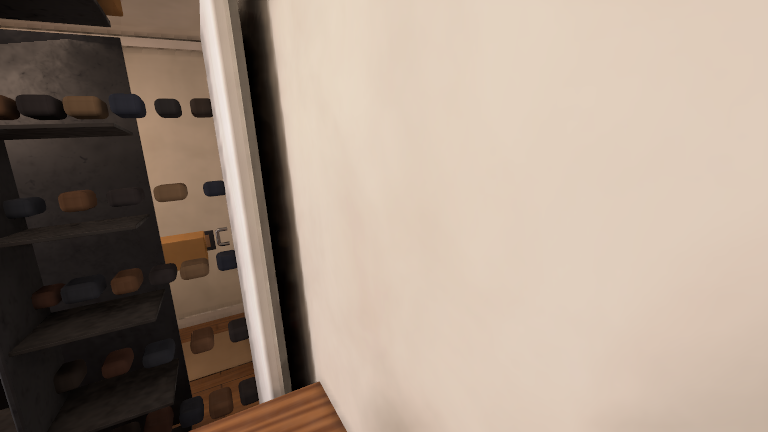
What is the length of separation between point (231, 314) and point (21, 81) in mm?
2521

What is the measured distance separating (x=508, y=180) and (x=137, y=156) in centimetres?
203.9

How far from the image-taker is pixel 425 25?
0.362 m

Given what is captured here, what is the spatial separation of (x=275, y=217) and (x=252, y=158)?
0.338 metres

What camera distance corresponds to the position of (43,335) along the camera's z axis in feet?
4.284

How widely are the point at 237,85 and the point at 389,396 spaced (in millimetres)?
882

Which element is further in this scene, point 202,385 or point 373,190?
point 202,385

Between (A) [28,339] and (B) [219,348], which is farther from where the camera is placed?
(B) [219,348]

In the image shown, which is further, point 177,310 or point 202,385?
point 177,310

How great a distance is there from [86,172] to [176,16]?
157.7 centimetres

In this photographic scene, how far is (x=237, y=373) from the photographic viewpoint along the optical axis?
2.484 metres

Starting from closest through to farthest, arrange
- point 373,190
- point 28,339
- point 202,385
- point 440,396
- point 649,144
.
1. point 649,144
2. point 440,396
3. point 373,190
4. point 28,339
5. point 202,385

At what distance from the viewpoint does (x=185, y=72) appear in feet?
9.999

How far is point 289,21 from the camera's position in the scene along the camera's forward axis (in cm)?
80.3

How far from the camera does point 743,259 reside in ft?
0.558

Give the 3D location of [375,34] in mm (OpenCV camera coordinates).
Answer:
(-12, -247, 458)

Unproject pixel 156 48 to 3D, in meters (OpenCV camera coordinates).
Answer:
(-1.965, -1.447, 2.908)

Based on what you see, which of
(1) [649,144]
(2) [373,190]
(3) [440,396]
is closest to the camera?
(1) [649,144]

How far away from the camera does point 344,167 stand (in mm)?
632

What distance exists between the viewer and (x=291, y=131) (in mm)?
946

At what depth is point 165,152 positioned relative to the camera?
305.2 centimetres

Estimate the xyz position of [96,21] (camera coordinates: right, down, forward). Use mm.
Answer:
(-1221, -826, 1430)

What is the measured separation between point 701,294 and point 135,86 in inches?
147.32
